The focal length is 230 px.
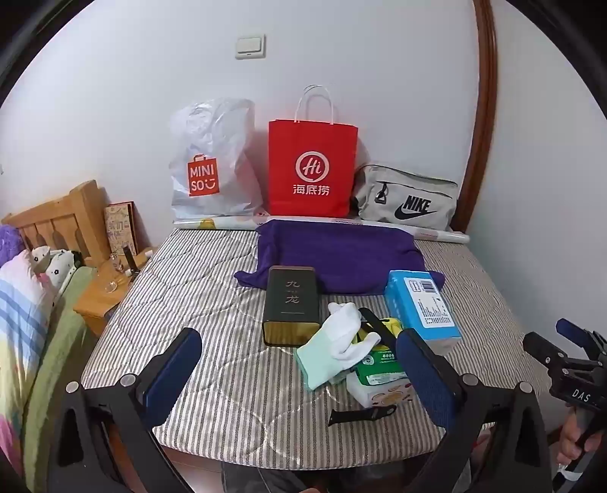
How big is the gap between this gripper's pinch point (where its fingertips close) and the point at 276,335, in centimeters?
20.5

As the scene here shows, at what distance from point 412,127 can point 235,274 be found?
694 millimetres

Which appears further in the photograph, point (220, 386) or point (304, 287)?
point (304, 287)

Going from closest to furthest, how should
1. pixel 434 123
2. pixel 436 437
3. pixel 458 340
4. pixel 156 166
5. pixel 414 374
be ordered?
1. pixel 414 374
2. pixel 436 437
3. pixel 458 340
4. pixel 434 123
5. pixel 156 166

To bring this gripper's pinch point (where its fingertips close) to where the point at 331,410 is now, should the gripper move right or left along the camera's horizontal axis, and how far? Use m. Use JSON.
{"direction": "right", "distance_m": 0.039}

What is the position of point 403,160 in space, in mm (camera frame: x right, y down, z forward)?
(348, -344, 673)

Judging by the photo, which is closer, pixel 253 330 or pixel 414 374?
pixel 414 374

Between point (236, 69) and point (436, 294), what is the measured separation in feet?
2.506

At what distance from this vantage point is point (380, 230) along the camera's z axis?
58.3 cm

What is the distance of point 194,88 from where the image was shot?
50.6 cm

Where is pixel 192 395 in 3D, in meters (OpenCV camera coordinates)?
(-0.147, 0.180, 0.257)

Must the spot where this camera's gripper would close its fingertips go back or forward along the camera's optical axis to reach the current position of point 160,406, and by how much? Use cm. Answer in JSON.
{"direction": "back", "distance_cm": 6.9}

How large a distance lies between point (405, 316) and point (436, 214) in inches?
17.20

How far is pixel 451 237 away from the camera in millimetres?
615

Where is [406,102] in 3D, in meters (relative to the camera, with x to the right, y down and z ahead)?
(0.337, -0.508, 0.551)

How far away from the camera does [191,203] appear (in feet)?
1.834

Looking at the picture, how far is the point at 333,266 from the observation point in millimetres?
495

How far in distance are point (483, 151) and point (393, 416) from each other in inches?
34.56

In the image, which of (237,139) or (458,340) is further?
(237,139)

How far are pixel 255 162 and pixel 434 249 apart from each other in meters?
0.582

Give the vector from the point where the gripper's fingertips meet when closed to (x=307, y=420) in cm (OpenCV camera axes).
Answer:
(1.1, 16.4, 11.7)

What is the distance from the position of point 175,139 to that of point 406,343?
65.7 centimetres

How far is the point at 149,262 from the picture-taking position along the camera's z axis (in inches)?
18.85

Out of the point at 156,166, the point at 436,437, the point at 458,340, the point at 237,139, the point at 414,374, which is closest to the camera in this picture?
the point at 414,374

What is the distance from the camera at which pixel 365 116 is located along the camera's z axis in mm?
589

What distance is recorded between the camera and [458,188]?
720 mm

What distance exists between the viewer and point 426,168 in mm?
683
